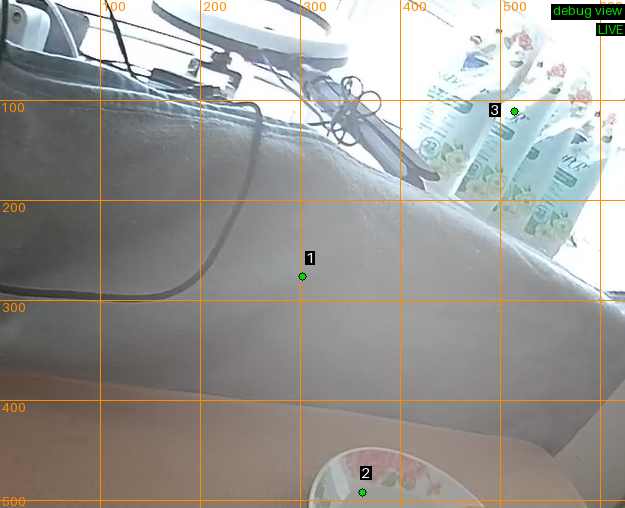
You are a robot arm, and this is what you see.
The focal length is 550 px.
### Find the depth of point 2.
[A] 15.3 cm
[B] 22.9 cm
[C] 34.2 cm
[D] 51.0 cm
[C] 34.2 cm

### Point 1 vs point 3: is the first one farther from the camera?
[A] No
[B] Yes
[A] No

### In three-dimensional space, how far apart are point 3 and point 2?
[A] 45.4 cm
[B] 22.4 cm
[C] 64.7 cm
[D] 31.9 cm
[A] 45.4 cm

